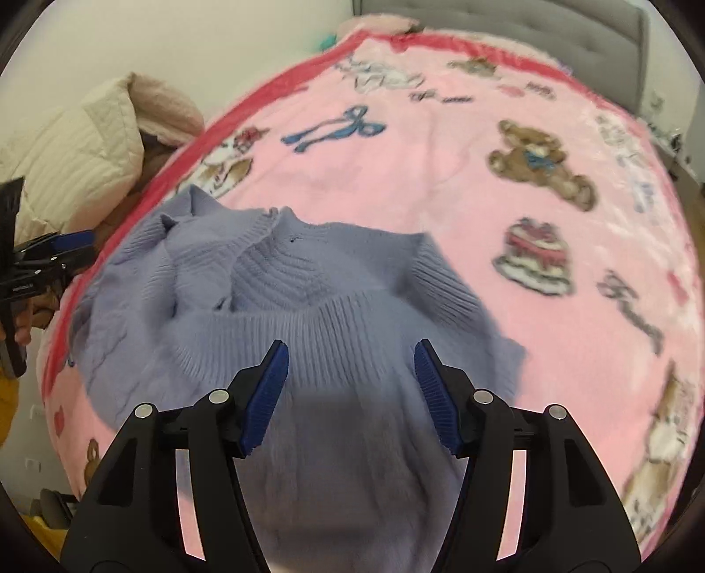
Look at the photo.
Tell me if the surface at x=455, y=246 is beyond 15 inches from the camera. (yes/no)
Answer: no
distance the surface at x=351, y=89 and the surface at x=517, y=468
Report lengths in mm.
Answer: about 711 millimetres
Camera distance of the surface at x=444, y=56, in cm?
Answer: about 62.7 centimetres
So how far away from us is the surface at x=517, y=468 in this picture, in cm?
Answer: about 15.3 centimetres
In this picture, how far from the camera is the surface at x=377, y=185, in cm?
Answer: about 33.1 centimetres
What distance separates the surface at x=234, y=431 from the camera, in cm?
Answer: about 6.2 centimetres
